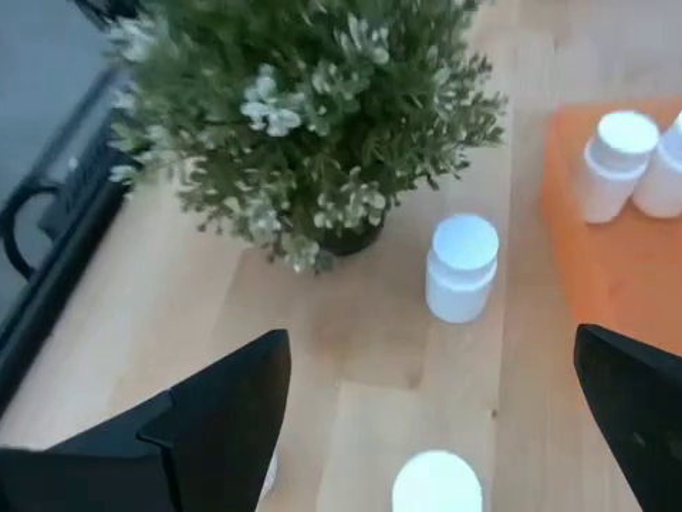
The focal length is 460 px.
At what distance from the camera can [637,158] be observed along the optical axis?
0.260m

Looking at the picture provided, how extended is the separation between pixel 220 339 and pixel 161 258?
0.288 feet

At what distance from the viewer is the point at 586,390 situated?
0.097 metres

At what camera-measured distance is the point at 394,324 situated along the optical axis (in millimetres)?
301

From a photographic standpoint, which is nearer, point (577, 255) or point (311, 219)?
point (311, 219)

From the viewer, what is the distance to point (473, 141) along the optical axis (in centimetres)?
19.8

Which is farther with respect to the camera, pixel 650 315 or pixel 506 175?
pixel 506 175

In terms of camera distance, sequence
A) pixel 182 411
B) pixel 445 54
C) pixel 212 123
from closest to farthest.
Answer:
pixel 182 411, pixel 445 54, pixel 212 123

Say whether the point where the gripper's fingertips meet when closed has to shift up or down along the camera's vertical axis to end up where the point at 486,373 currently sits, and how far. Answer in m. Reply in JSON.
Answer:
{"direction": "down", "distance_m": 0.052}

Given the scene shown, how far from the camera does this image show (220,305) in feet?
1.082

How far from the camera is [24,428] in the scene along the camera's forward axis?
0.305 meters

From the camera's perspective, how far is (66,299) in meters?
0.351

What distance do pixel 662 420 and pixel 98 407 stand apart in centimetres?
31.9

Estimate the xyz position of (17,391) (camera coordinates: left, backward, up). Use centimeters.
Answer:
(21.0, -31.9, -8.9)

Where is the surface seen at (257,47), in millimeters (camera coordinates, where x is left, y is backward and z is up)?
(31, -178, 78)

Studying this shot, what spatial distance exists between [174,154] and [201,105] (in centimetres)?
2.9

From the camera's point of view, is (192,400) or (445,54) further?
(445,54)

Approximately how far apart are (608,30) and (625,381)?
46.7cm

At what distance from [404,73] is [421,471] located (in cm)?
16.2

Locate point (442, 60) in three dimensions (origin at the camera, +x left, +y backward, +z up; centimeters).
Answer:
(-3.9, -17.1, 7.4)

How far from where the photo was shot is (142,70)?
19.6 centimetres

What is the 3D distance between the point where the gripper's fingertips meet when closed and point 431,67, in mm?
113

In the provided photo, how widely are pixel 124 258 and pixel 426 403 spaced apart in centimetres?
24.9

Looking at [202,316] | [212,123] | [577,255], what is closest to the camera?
[212,123]

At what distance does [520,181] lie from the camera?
13.59 inches

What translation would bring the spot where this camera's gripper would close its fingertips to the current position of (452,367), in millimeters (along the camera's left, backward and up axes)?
(-48, -172, -49)

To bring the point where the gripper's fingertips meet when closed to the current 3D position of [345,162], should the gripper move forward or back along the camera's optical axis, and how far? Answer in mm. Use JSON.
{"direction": "forward", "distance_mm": 89}
